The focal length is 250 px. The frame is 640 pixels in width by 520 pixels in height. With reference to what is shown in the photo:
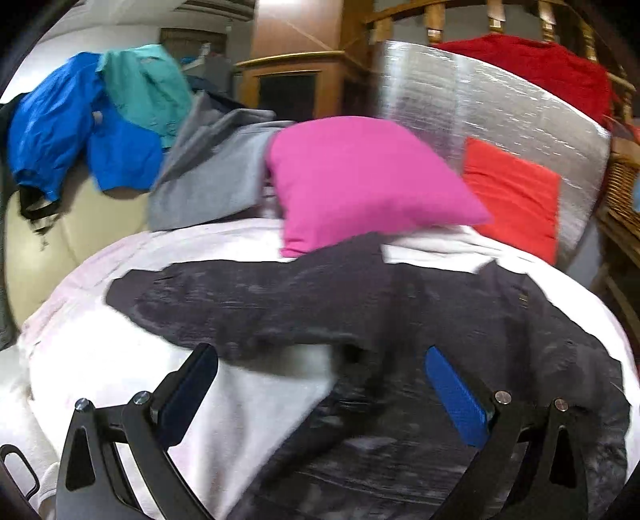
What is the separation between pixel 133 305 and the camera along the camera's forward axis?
0.237 metres

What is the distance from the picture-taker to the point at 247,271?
292mm

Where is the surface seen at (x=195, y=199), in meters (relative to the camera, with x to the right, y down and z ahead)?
(-0.249, -0.151, 0.430)

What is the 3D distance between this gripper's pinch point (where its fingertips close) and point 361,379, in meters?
0.073

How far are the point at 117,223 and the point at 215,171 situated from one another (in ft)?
0.774

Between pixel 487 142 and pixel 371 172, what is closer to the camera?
pixel 371 172

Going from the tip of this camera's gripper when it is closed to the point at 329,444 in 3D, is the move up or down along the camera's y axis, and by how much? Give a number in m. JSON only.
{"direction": "down", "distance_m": 0.083}

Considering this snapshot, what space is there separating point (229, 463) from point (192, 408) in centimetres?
10.9

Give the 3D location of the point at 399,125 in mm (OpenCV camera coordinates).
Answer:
(187, -353, 484)

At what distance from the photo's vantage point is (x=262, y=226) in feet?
1.458

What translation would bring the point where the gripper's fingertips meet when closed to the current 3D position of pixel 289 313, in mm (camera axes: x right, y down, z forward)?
(-23, -5, 52)

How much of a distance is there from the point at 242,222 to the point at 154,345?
0.298m

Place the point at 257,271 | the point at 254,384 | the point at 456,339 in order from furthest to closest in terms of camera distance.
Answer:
the point at 257,271, the point at 456,339, the point at 254,384

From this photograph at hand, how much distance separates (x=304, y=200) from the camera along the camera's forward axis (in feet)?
1.239

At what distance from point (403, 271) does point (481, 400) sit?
10.45 inches

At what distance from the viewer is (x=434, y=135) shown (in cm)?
71.6

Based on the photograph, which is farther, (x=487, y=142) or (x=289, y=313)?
(x=487, y=142)

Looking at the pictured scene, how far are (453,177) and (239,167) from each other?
0.428 metres

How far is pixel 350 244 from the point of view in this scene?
0.840ft

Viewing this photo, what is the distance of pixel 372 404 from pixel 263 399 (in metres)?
0.089

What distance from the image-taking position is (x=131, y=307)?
23.5 cm

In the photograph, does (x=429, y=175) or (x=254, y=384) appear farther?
(x=429, y=175)

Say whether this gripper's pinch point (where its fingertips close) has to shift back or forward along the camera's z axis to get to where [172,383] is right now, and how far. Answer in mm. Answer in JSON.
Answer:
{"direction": "back", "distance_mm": 57}

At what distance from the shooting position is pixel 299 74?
0.621 meters

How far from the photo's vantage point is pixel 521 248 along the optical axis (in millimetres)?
518

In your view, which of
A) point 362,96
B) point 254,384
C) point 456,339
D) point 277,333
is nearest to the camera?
point 277,333

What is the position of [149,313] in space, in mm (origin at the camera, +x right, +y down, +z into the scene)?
(-196, 44, 230)
